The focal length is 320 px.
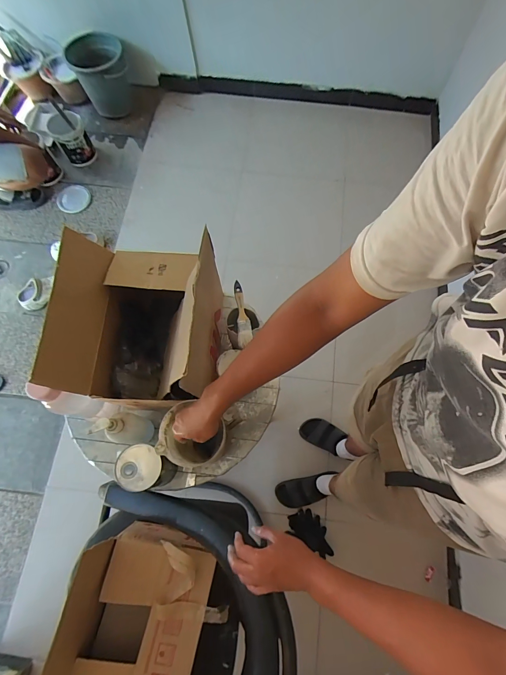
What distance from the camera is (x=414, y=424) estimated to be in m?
0.448

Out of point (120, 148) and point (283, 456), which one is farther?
point (120, 148)

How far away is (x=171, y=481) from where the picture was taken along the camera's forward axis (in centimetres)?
80.9

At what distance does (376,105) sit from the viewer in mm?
2153

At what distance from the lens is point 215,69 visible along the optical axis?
89.24 inches

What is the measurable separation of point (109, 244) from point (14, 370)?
2.697 feet

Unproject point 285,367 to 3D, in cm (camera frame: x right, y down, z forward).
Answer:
(5.2, 5.0, 48.9)

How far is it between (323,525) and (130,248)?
187.7 centimetres

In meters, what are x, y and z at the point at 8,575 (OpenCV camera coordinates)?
(-1.014, 1.001, 1.309)

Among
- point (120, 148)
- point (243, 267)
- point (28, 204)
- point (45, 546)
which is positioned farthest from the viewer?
point (120, 148)

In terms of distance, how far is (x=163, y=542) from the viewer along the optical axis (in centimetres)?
75.0

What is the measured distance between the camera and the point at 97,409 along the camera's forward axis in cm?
78.6

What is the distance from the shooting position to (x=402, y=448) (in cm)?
52.0

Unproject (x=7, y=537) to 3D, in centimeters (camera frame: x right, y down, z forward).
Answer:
(-105.0, 87.0, 137.0)

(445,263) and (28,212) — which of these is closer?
(445,263)

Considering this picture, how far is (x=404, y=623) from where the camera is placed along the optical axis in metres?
0.325

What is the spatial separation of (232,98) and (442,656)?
8.854 feet

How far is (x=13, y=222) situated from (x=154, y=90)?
1282mm

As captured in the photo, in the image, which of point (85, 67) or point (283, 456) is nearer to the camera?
point (283, 456)

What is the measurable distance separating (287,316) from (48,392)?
49.8 centimetres

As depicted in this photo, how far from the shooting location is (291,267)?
5.799ft

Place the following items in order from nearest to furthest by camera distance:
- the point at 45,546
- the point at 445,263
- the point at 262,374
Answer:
the point at 445,263, the point at 262,374, the point at 45,546

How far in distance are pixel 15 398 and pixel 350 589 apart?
1753mm
